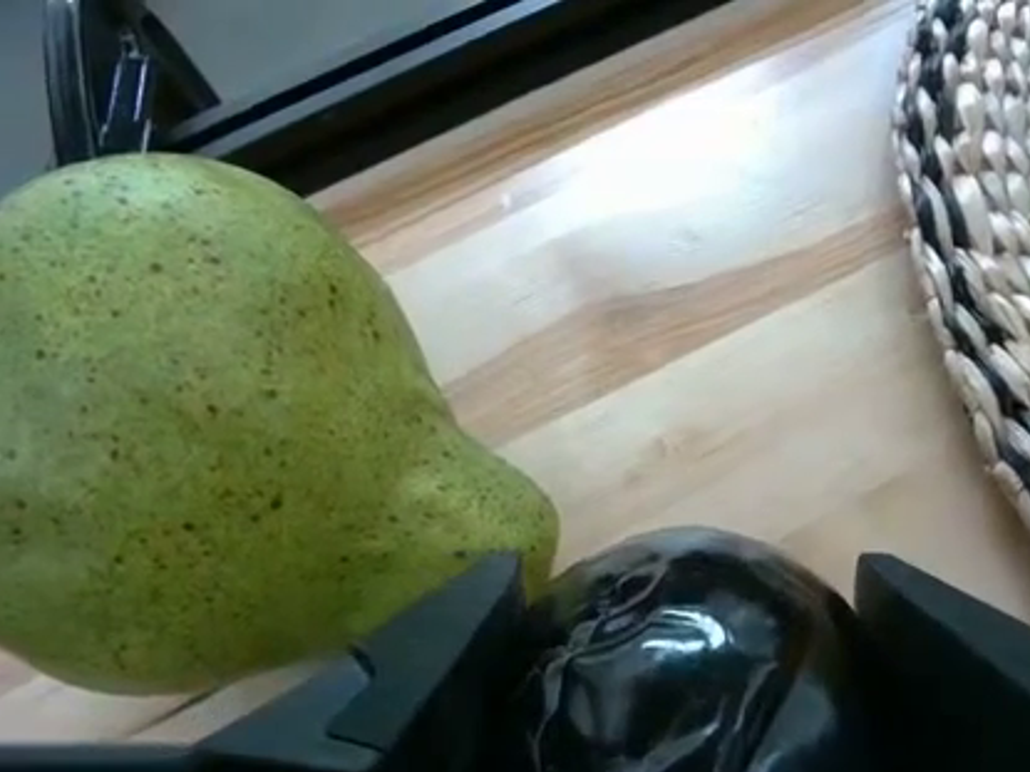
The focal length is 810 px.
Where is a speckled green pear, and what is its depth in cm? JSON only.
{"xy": [192, 485], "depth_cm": 9.9}
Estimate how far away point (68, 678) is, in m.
0.11
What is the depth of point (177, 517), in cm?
9.9
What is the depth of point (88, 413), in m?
0.10
